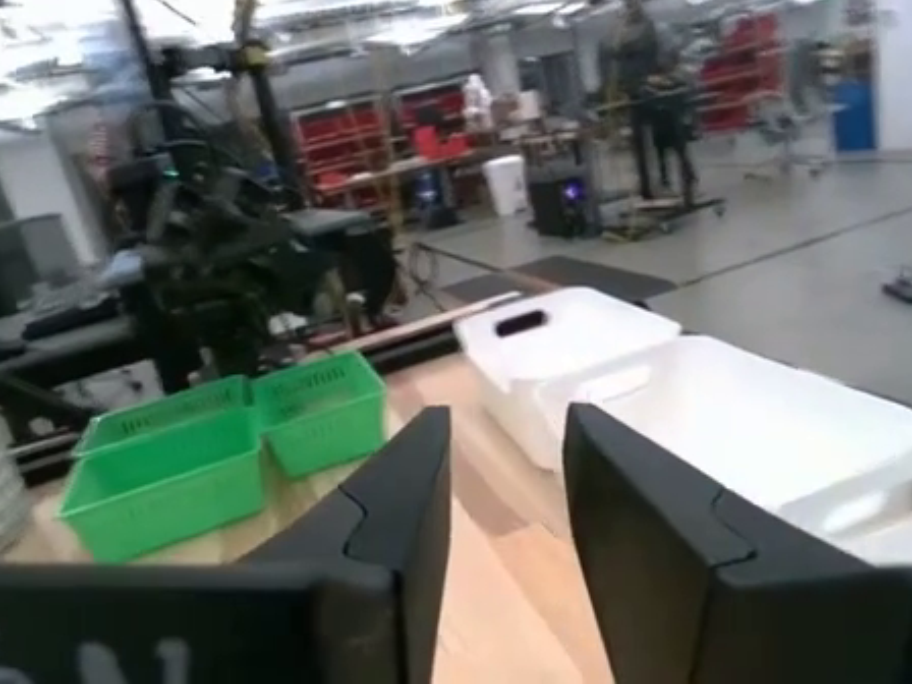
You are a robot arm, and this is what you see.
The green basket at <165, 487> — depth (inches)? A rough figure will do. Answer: 20 inches
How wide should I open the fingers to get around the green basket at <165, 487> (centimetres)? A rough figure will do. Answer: 15 centimetres
